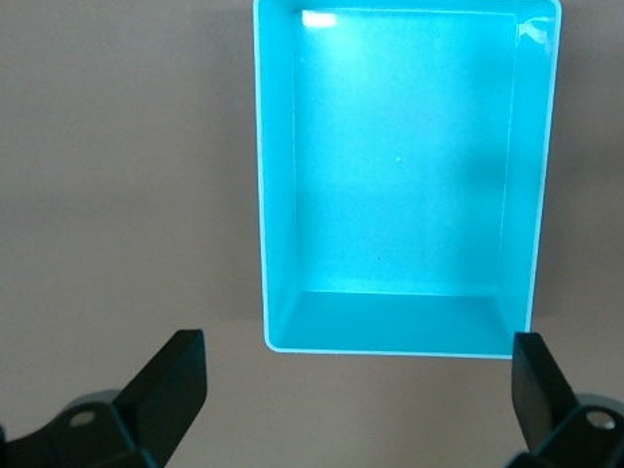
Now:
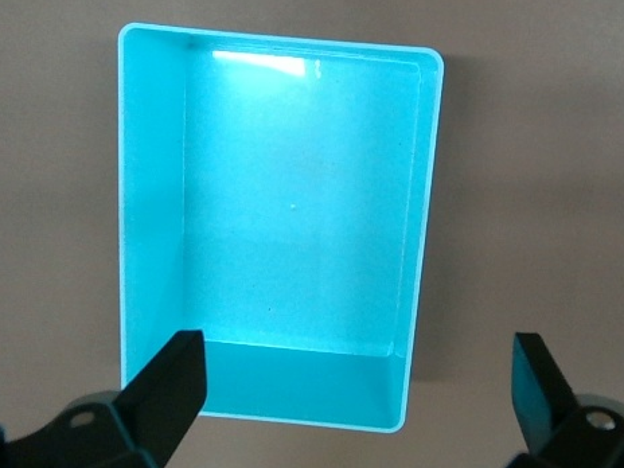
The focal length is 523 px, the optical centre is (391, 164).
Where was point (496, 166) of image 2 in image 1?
[591, 108]
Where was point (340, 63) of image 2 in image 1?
[440, 19]
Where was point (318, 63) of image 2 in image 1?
[418, 20]
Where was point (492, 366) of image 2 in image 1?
[590, 299]
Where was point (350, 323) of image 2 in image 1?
[455, 267]
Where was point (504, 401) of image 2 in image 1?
[602, 331]
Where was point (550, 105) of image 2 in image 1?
out of view
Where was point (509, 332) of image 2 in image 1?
[605, 266]
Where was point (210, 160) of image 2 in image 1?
[319, 120]
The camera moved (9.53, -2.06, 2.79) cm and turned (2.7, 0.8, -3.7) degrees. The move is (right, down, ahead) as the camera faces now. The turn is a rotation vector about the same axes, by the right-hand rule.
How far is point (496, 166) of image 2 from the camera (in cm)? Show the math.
Match in image 1: (591, 108)
Lens distortion: small
Corrected for the turn = (591, 108) rotated by (-2.7, -0.8, 3.7) degrees = (584, 146)
Parallax in x = 584 − 496 = 88 px
Pixels from centre = 584 − 391 = 193 px
Depth = (focal length × move right − pixels from centre × move ahead) / parallax = (523 × 9.53 − 193 × 2.79) / 88 = (4984.19 − 538.47) / 88 = 4445.72 / 88 = 50.5 cm
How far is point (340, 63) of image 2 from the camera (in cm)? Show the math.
Match in image 1: (440, 19)
Lens distortion: small
Corrected for the turn = (440, 19) rotated by (-2.7, -0.8, 3.7) degrees = (440, 49)
Parallax in x = 440 − 340 = 100 px
Pixels from centre = 440 − 391 = 49 px
Depth = (focal length × move right − pixels from centre × move ahead) / parallax = (523 × 9.53 − 49 × 2.79) / 100 = (4984.19 − 136.71) / 100 = 4847.48 / 100 = 48.5 cm
